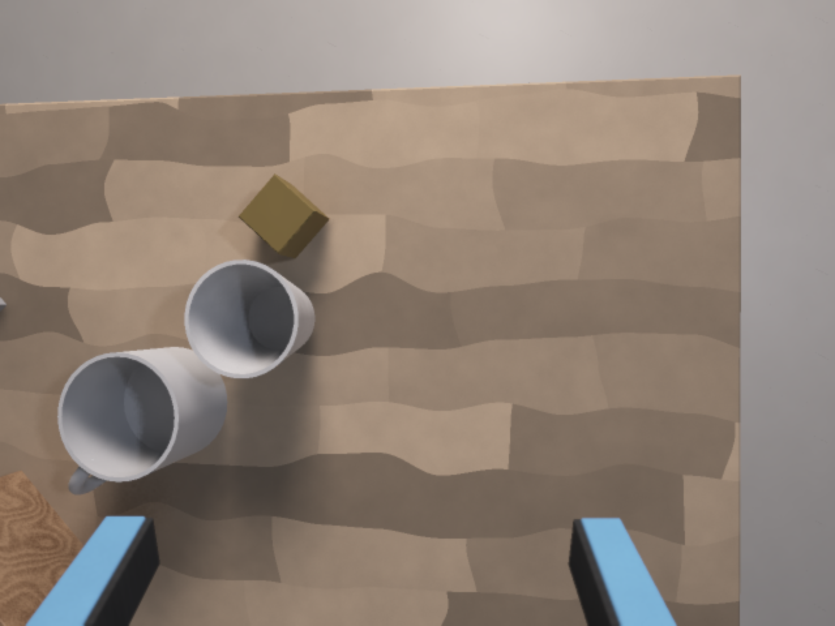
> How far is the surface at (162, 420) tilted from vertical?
90 deg
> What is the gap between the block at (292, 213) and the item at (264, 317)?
0.015 m
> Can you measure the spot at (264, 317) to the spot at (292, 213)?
0.093 m
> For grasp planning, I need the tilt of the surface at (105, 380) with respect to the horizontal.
90 deg
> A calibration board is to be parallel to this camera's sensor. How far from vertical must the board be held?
83 deg
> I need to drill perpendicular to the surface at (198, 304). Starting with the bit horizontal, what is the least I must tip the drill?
9 deg
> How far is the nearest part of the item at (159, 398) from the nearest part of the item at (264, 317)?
0.027 m
